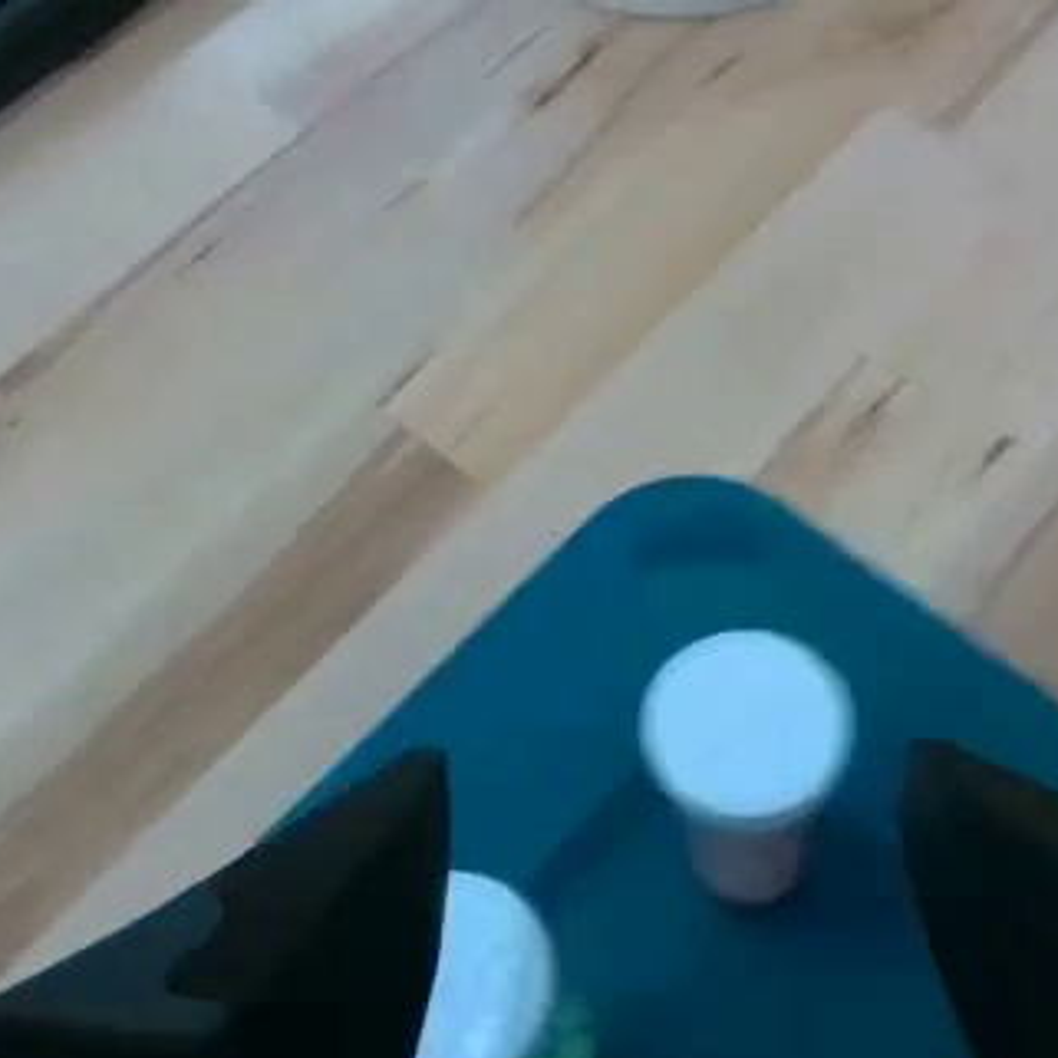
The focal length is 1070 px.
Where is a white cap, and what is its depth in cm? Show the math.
Position in the image: (746, 710)
Endpoints: (641, 730), (852, 730)
Span in the image = 852 − 641 = 211 px
Physical span ≈ 2.7 cm
Distance from the camera = focal length × physical span / span in the image = 1070 × 2.7 / 211 = 13.7 cm
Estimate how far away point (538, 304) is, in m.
0.263
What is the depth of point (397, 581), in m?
0.233
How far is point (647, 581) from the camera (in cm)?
15.7
